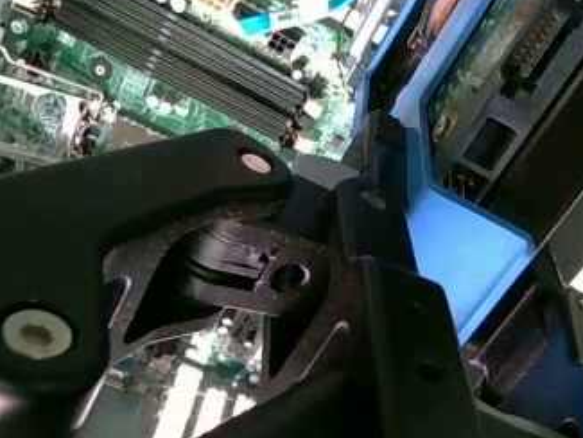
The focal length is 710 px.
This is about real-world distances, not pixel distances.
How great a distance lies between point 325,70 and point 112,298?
0.294m

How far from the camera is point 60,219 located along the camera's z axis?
85mm

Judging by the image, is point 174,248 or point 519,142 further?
point 519,142

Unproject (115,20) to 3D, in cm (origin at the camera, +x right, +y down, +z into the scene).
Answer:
(-8.6, -9.9, 37.3)

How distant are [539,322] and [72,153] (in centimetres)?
33.5

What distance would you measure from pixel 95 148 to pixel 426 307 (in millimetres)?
350

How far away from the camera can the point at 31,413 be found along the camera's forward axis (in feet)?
0.219

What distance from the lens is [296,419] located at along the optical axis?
0.078 m

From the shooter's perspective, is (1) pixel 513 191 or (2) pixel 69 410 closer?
(2) pixel 69 410

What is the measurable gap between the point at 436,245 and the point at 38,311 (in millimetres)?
77

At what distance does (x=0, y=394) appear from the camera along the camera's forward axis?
0.065 m

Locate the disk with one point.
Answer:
(544,11)

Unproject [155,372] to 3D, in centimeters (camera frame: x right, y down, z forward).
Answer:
(-8.5, 9.7, 46.4)

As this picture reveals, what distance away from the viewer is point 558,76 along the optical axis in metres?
0.124

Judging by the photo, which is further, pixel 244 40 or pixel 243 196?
pixel 244 40

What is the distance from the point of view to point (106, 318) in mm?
76

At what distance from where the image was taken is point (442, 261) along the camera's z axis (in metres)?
0.131

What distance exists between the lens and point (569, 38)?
121 millimetres
